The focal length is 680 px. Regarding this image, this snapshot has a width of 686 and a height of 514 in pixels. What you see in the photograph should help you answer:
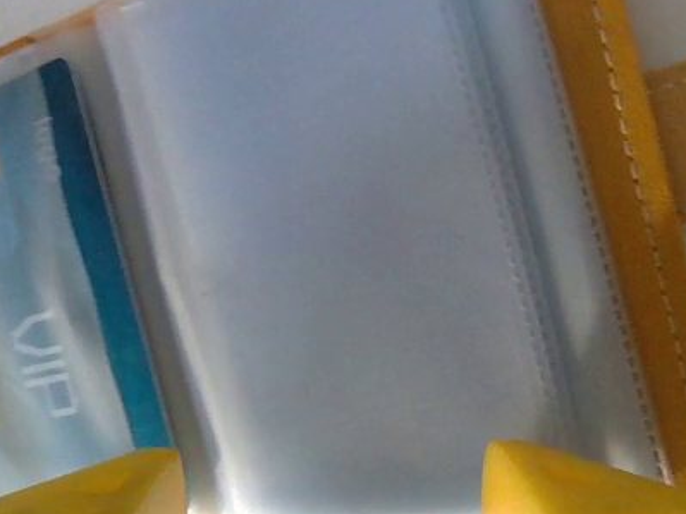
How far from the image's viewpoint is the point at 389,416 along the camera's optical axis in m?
0.104

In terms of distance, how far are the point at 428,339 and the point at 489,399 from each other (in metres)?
0.012

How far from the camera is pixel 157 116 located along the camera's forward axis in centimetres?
11.4

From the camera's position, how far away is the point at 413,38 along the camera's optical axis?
96 mm

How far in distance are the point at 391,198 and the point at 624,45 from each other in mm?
37

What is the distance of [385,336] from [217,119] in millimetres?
44

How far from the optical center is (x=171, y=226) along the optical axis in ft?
0.377

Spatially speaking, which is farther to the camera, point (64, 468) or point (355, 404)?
point (64, 468)

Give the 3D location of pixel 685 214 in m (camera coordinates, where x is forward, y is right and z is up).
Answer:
(0.091, 0.045, 0.006)

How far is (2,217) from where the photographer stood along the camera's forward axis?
0.129 m

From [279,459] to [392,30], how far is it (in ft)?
0.230

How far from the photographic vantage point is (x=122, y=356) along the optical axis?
122mm

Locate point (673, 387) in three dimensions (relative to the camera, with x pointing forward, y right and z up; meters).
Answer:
(0.093, 0.044, -0.017)

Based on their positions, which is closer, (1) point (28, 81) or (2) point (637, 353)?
(2) point (637, 353)

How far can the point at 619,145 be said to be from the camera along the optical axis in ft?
0.299

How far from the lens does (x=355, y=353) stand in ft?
0.345

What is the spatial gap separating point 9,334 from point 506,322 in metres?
0.096

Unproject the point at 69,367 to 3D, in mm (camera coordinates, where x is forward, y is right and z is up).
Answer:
(127, -52, -21)

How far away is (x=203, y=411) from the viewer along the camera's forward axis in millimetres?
118

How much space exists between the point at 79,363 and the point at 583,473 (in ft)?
0.295

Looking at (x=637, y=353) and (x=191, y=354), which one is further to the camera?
(x=191, y=354)
